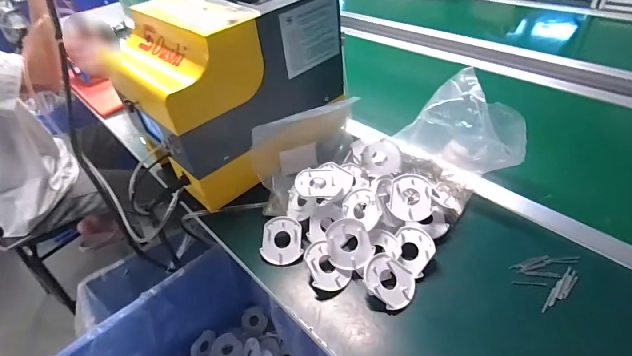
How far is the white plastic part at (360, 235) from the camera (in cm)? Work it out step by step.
Edges: (349, 218), (349, 270)
Real size ≈ 7.2 cm
Size in the image = 270 − 218 = 52 px
Focal length ≈ 350 px
Depth = focal length × real size ÷ size in the image = 350 × 7.2 ÷ 52 = 48.5 cm
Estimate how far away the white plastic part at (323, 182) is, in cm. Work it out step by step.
Edges: (294, 182), (352, 185)
Real size ≈ 8.8 cm
Size in the image = √((352 − 294)² + (185 − 182)²) = 58 px
Depth = focal length × real size ÷ size in the image = 350 × 8.8 ÷ 58 = 53.1 cm
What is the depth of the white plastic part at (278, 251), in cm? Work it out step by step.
Edges: (282, 216), (281, 266)
Real size ≈ 7.4 cm
Size in the image = √((282 − 281)² + (266 − 216)²) = 50 px
Depth = focal length × real size ÷ size in the image = 350 × 7.4 ÷ 50 = 51.8 cm
